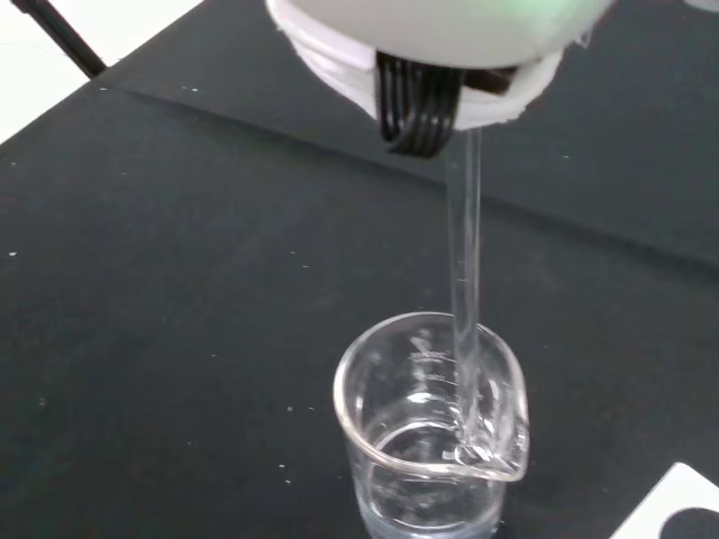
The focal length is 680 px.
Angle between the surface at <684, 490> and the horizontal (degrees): 3
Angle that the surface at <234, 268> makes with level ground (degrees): 0
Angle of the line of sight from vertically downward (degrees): 42
